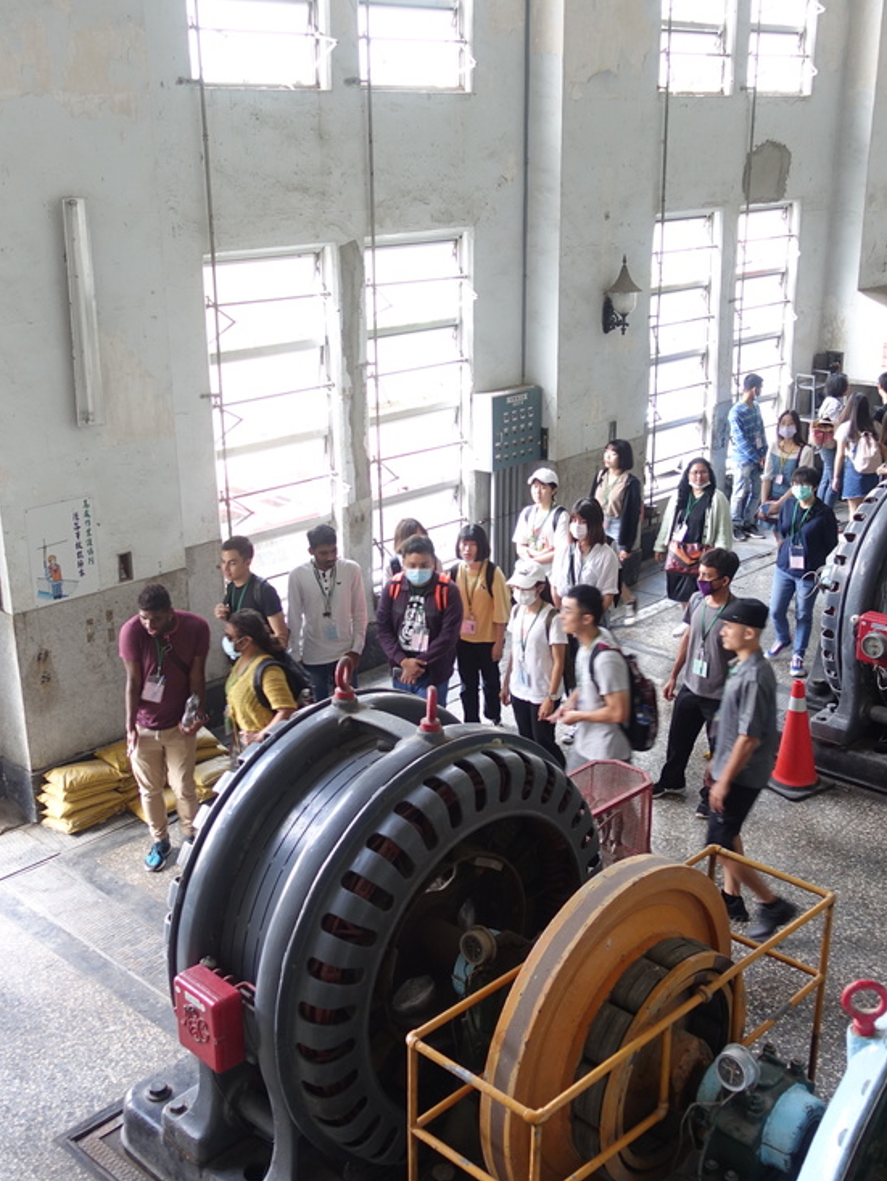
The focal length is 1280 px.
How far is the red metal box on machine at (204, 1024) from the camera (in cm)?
428.9
